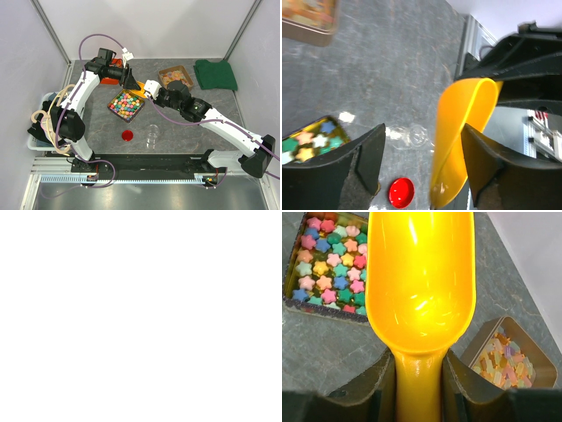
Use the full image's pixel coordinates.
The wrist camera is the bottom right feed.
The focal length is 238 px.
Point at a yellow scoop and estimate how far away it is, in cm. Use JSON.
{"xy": [420, 272], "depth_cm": 14.1}
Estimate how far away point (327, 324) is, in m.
0.384
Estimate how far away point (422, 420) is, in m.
0.112
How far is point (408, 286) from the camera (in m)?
0.138
